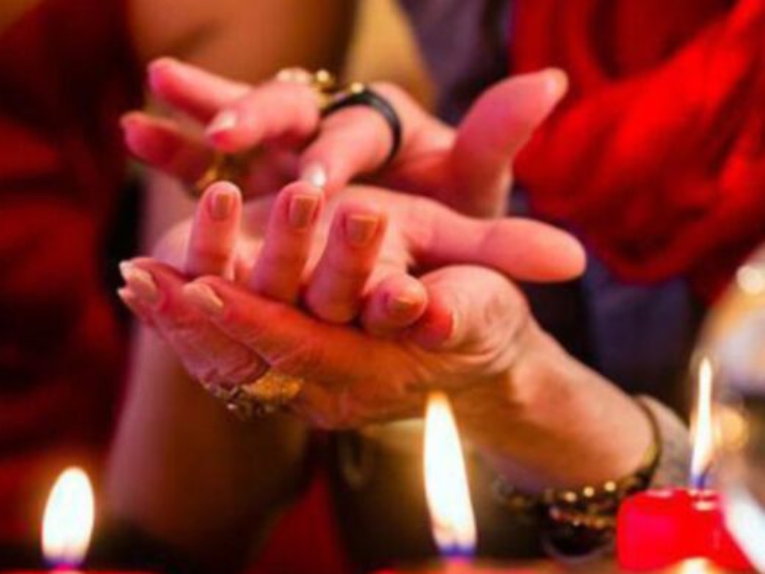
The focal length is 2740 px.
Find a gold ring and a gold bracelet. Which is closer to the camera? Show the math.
Gold ring: pixel (259, 394), depth ≈ 92.6 cm
Gold bracelet: pixel (584, 497), depth ≈ 102.7 cm
Comparison: 92.6 < 102.7
Closer to the camera: gold ring
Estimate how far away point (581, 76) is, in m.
1.15
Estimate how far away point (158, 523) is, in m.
1.29
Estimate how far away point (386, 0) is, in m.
1.25
